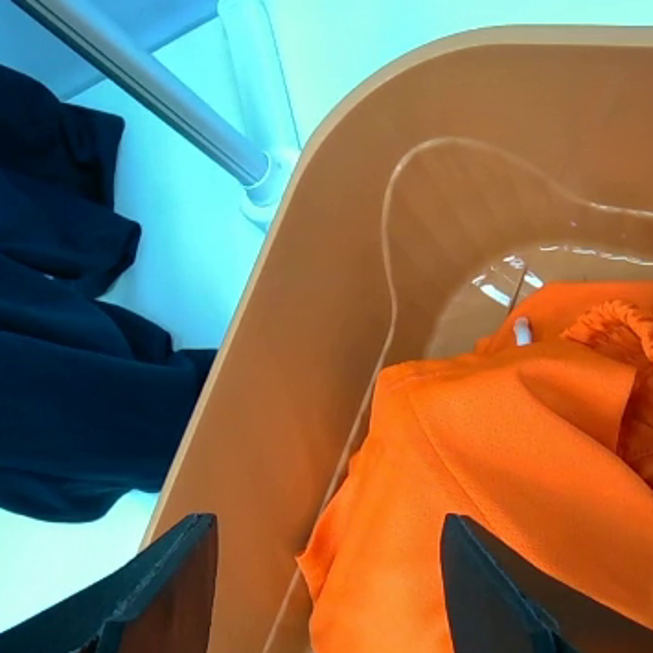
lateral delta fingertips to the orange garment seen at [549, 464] right: 0.080 m
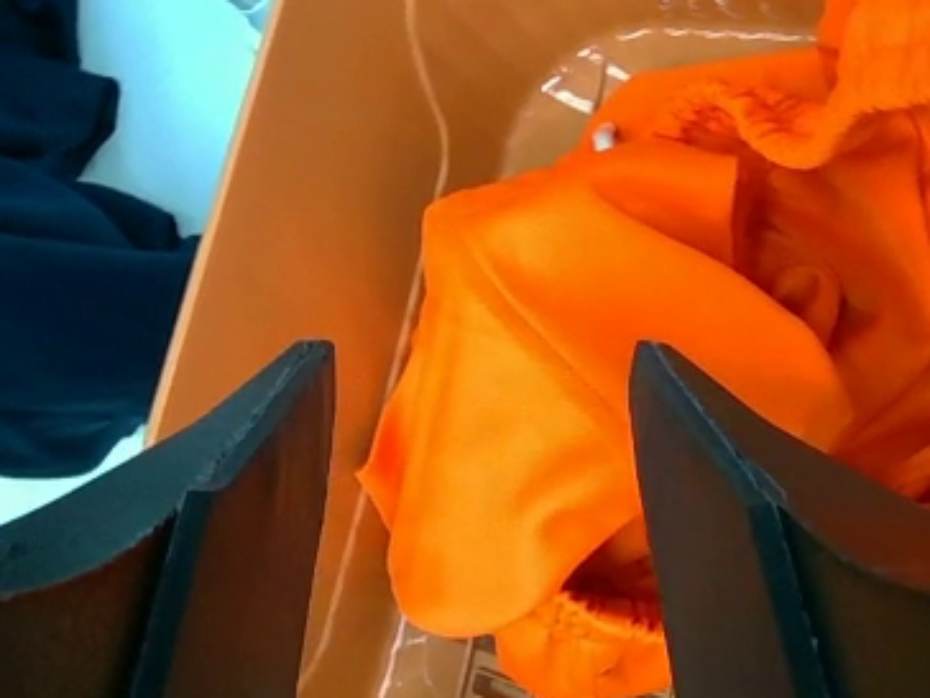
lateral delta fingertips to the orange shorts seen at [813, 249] right: 0.114 m
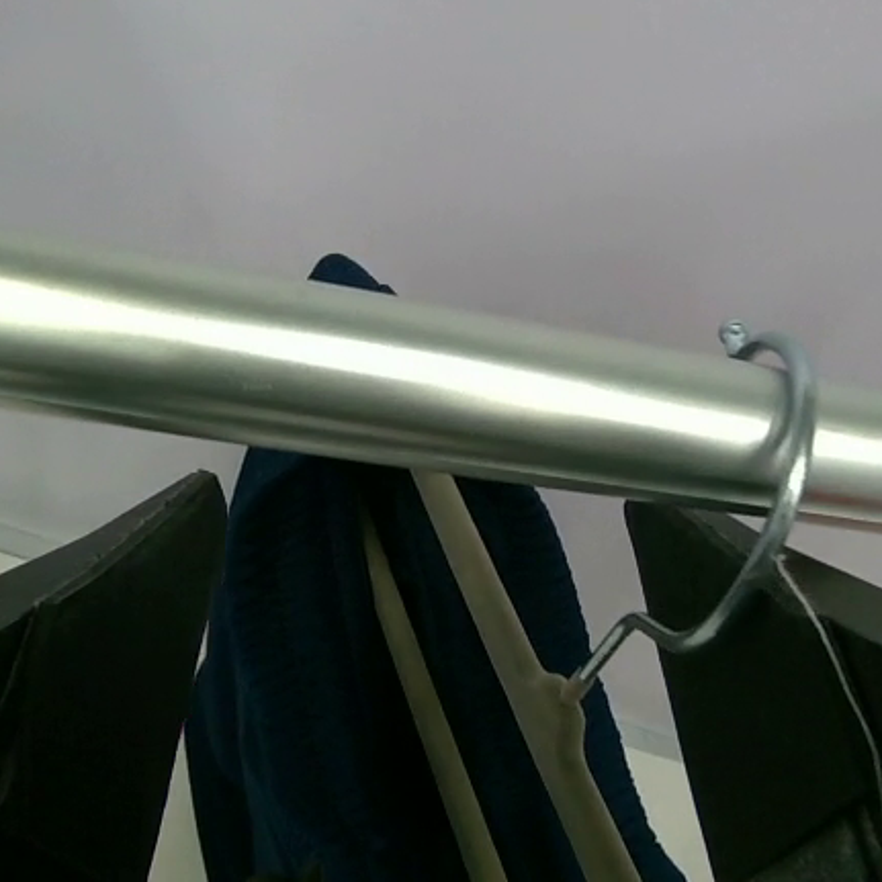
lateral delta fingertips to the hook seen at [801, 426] right: 0.044 m
